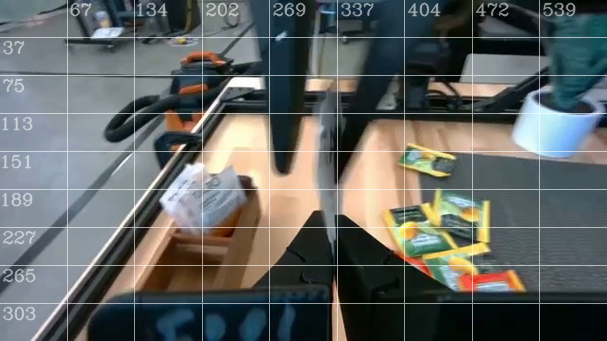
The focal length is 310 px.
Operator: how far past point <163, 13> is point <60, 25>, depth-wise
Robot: 79.3 cm
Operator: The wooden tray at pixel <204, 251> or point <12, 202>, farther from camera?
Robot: Point <12, 202>
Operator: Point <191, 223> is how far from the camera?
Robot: 32.3 cm
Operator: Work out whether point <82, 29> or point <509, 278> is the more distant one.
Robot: Point <82, 29>
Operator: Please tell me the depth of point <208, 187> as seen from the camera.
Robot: 33.0 cm
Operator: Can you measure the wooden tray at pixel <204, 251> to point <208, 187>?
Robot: 7.0 cm
